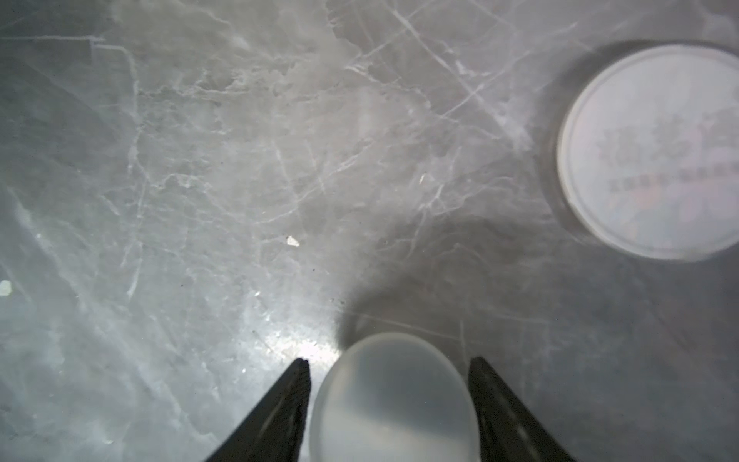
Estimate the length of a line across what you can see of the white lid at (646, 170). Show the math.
Actual size ≈ 7.1 cm
Edges: (646, 48), (646, 257)
Size in pixels = 257 − 48 = 209 px
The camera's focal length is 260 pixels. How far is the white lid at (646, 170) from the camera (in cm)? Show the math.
Distance from the camera = focal length × actual size / size in pixels = 260 × 7.1 / 209 = 8.8 cm
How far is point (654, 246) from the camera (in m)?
0.091
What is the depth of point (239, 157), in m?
0.124
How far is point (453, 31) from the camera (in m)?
0.108
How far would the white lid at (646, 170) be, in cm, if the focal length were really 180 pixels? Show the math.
Distance from the camera = focal length × actual size / size in pixels = 180 × 7.1 / 209 = 6.1 cm
